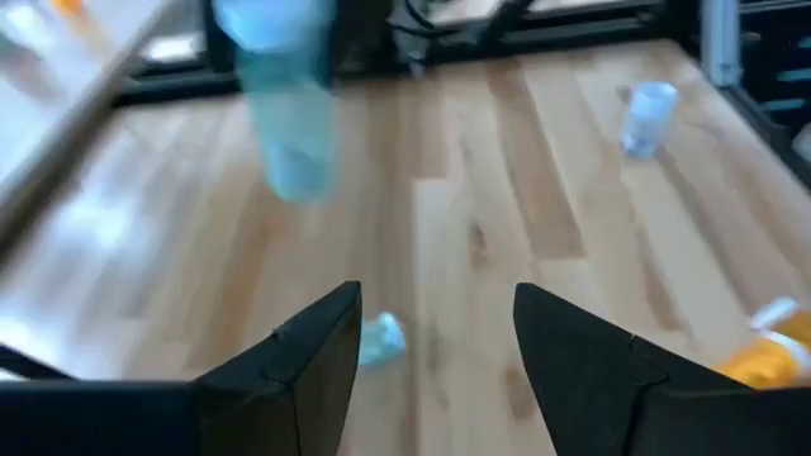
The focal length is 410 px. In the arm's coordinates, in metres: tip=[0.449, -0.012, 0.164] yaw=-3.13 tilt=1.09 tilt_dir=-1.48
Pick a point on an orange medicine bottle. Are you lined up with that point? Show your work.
Orange medicine bottle: pixel (769, 365)
Spot straight below the gripper: below the image
Gap right in the image ≈ 0.176 m
Gap up in the image ≈ 0.041 m
Image right, in the arm's axes = (cos(yaw), sin(yaw)) = (cos(-3.13), sin(-3.13)) = (-1.000, -0.012)
Image up, in the arm's axes = (-sin(yaw), cos(yaw)) = (0.012, -1.000)
Move = gap right × image right + gap up × image up = 0.176 × (-1.000, -0.012) + 0.041 × (0.012, -1.000) = (-0.176, -0.043) m
Target = tip + move = (0.449, -0.012) + (-0.176, -0.043) = (0.273, -0.055) m
Distance to move = √((-0.176)² + (-0.043)²) = 0.181 m
Lined up (within 0.02 m)? 0.181 ≥ 0.02, so no
